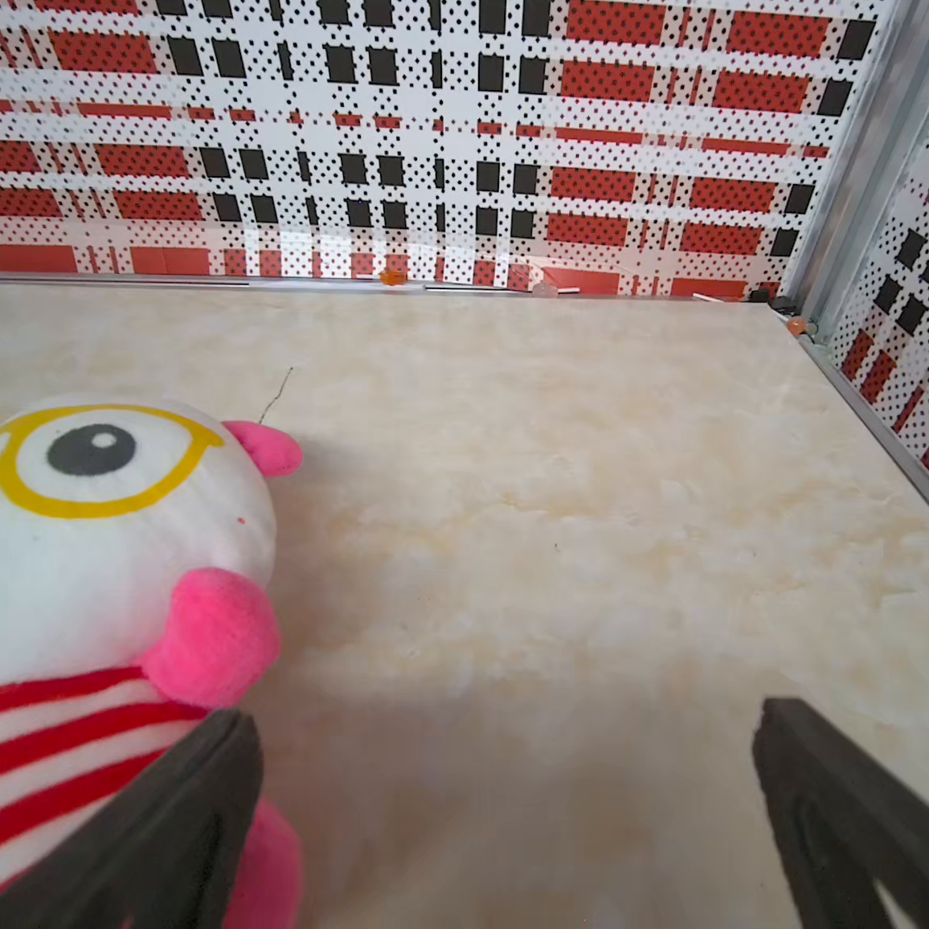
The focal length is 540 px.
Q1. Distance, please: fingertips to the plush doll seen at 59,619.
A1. 4.7 in

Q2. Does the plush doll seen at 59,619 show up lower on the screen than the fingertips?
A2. no

